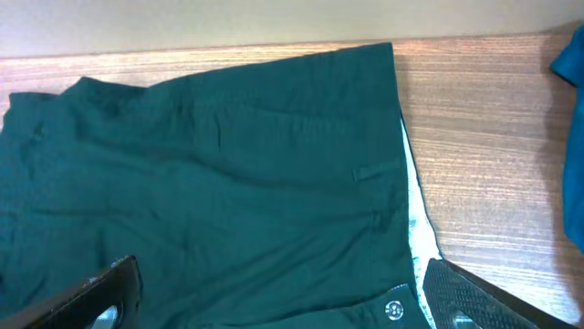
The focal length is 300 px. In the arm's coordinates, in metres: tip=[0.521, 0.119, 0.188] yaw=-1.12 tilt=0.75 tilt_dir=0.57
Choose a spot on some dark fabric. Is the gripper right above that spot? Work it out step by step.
Dark fabric: pixel (222, 173)
Spot straight below the gripper: (313, 263)
Gap right in the picture ~ -0.096 m
Gap up in the picture ~ 0.091 m
Picture right, in the arm's axes = (cos(yaw), sin(yaw)) = (cos(-1.12), sin(-1.12)) = (0.436, -0.900)
Picture up, in the arm's axes = (-sin(yaw), cos(yaw)) = (0.900, 0.436)
Move = gap right * picture right + gap up * picture up = -0.096 * (0.436, -0.900) + 0.091 * (0.900, 0.436) = (0.040, 0.126) m
Goal = tip + move = (0.521, 0.119) + (0.040, 0.126) = (0.561, 0.245) m
Length of the move = sqrt(0.040**2 + 0.126**2) = 0.132 m
Lined up (within 0.02 m)? 0.132 >= 0.02, so no
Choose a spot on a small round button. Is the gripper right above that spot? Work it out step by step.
Small round button: pixel (394, 309)
Spot straight below the gripper: (313, 263)
Gap right in the picture ~ 0.070 m
Gap up in the picture ~ -0.037 m
Picture right, in the arm's axes = (cos(yaw), sin(yaw)) = (cos(-1.12), sin(-1.12)) = (0.436, -0.900)
Picture up, in the arm's axes = (-sin(yaw), cos(yaw)) = (0.900, 0.436)
Move = gap right * picture right + gap up * picture up = 0.070 * (0.436, -0.900) + (-0.037) * (0.900, 0.436) = (-0.003, -0.079) m
Goal = tip + move = (0.521, 0.119) + (-0.003, -0.079) = (0.518, 0.040) m
Length of the move = sqrt((-0.003)**2 + (-0.079)**2) = 0.079 m
Lined up (within 0.02 m)? 0.079 >= 0.02, so no
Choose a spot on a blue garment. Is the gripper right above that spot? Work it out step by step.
Blue garment: pixel (568, 63)
Spot straight below the gripper: (313, 263)
Gap right in the picture ~ 0.251 m
Gap up in the picture ~ 0.184 m
Picture right, in the arm's axes = (cos(yaw), sin(yaw)) = (cos(-1.12), sin(-1.12)) = (0.436, -0.900)
Picture up, in the arm's axes = (-sin(yaw), cos(yaw)) = (0.900, 0.436)
Move = gap right * picture right + gap up * picture up = 0.251 * (0.436, -0.900) + 0.184 * (0.900, 0.436) = (0.275, -0.146) m
Goal = tip + move = (0.521, 0.119) + (0.275, -0.146) = (0.796, -0.027) m
Length of the move = sqrt(0.275**2 + (-0.146)**2) = 0.311 m
Lined up (within 0.02 m)? 0.311 >= 0.02, so no
